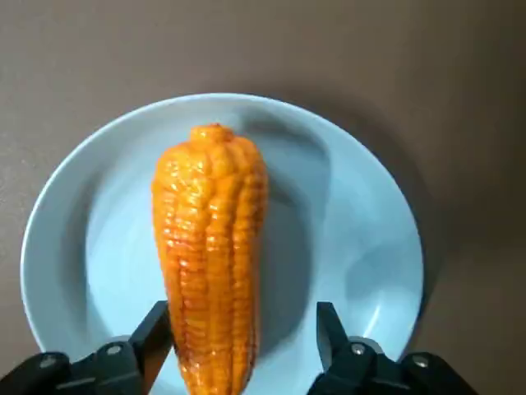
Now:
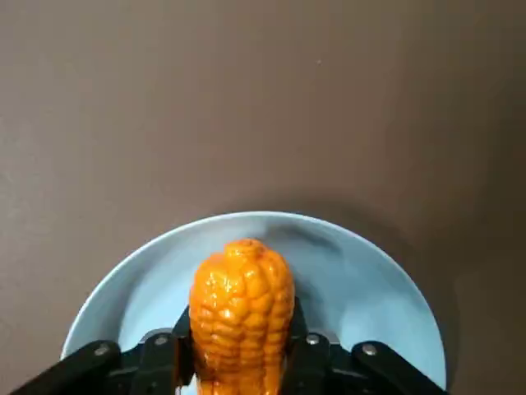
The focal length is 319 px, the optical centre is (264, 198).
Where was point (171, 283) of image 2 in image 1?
[138, 186]
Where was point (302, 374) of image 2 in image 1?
on the gripper
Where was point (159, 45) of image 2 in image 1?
out of view
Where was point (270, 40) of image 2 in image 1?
out of view
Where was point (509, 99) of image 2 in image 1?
out of view
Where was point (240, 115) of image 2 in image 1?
out of view
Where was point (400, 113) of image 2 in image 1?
out of view
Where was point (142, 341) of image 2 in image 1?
on the gripper
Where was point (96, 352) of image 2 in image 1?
on the gripper
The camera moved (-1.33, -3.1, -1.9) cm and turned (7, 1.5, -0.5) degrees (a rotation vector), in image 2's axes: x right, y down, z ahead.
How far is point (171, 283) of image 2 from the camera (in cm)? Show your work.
In image 1: (138, 186)
Lens distortion: small
Corrected for the turn = (138, 186) rotated by (-7, -1.5, 0.5) degrees = (128, 224)
Disparity in y = 224 - 283 = -59 px
Pixels from centre = 224 - 198 = 26 px
Depth = (focal length × move down - pixels from centre × move ahead) / disparity = (319 × (-3.1) - 26 × (-1.9)) / (-59) = (-988.9 - (-49.4)) / (-59) = -939.5 / (-59) = 15.9 cm
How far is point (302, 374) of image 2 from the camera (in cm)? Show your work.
In image 1: it moves with the camera, so can't triangulate
Estimated depth ≈ 8.4 cm
